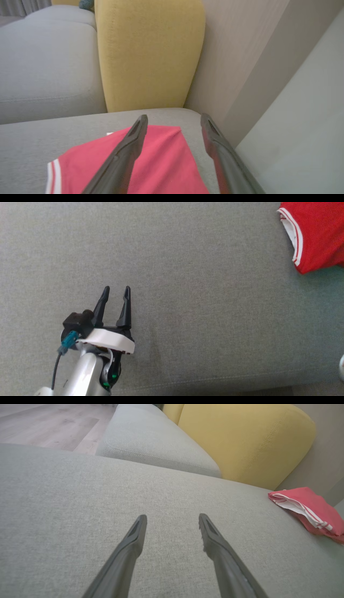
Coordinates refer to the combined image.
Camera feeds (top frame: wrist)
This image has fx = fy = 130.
estimated depth of the pale wall at (241, 54) (inches):
13
which nearer pixel (96, 78) or pixel (245, 25):
pixel (245, 25)
pixel (278, 83) vs pixel (73, 83) farther:
pixel (73, 83)
